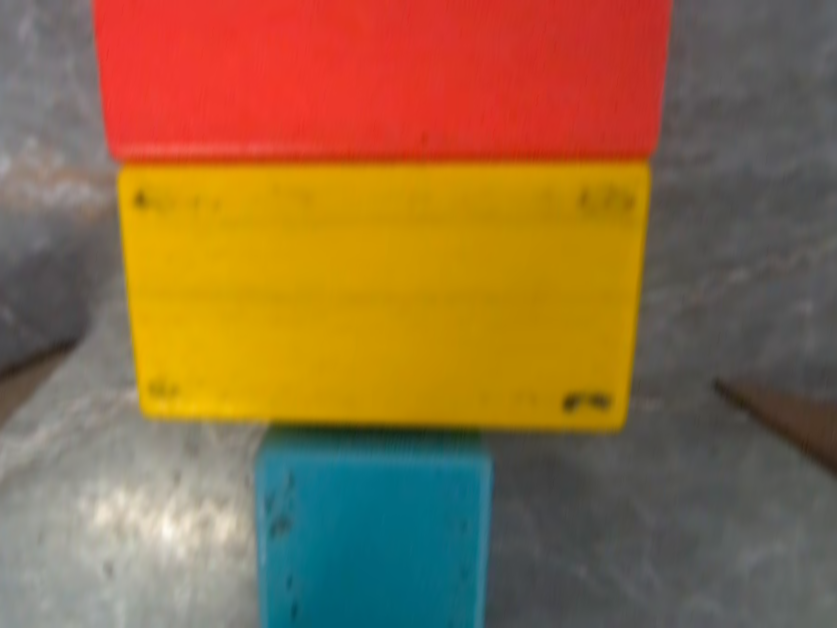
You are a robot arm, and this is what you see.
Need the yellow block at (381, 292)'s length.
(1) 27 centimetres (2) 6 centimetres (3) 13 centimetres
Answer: (2)
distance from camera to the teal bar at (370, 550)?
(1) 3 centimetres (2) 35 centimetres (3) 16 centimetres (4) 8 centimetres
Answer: (4)
